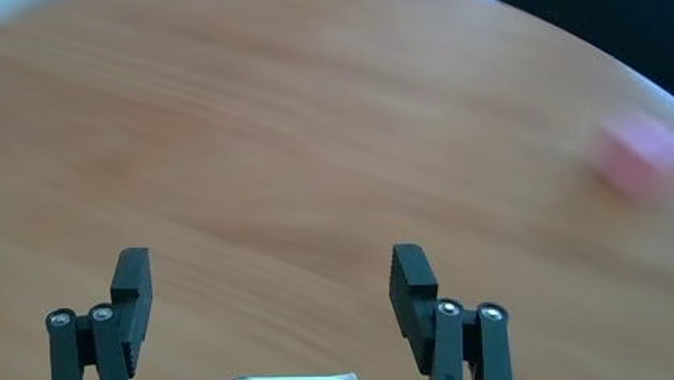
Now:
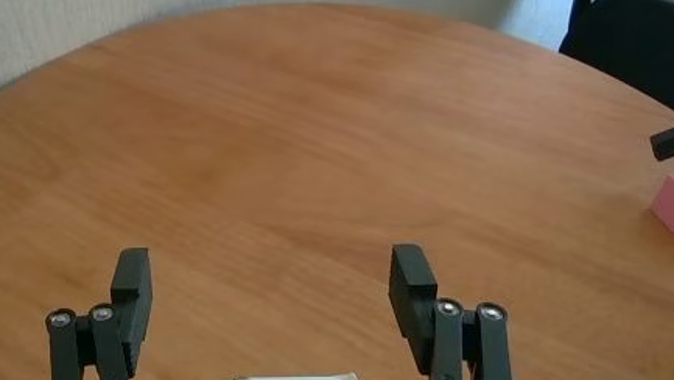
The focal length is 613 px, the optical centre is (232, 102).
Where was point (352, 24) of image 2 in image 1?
out of view
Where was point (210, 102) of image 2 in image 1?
[123, 82]
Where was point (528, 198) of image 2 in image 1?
[471, 165]
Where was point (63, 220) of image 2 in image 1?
out of view
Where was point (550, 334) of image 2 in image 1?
hidden
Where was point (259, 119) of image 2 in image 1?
[178, 98]
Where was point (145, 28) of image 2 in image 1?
[47, 2]
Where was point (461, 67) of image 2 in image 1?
[394, 23]
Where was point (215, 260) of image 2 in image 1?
hidden
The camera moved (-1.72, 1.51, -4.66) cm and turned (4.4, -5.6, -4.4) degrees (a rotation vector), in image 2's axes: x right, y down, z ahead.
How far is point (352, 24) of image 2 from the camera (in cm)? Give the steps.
Match in image 1: out of view, so can't triangulate
Depth by eye ≈ 57.0 cm
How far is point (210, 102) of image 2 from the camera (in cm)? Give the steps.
Match in image 1: (123, 82)
Lens distortion: small
Corrected for the turn = (123, 82) rotated by (-4.4, 5.6, 4.4) degrees = (184, 123)
Disparity in x = 184 - 210 = -26 px
Pixels from centre = 184 - 232 = -48 px
Depth = (focal length * move right - pixels from centre * move ahead) / disparity = (613 * (-1.72) - (-48) * (-4.66)) / (-26) = (-1054.36 - 223.68) / (-26) = -1278.04 / (-26) = 49.2 cm
